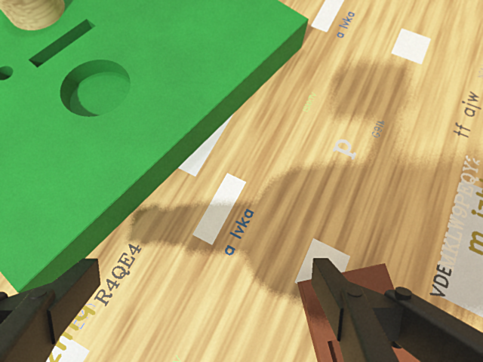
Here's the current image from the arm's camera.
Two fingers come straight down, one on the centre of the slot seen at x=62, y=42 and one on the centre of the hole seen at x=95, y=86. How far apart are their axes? 1.6 in
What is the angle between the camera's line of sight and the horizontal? 70 deg
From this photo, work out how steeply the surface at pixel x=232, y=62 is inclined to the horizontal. 0 deg
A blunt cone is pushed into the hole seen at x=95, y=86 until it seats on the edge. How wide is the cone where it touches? 1.6 in
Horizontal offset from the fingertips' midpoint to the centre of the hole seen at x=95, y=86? 4.9 in
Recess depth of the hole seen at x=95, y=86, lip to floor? 0.4 in
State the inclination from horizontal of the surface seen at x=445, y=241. 0 deg
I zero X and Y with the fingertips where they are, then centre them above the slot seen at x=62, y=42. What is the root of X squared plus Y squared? 6.5 in
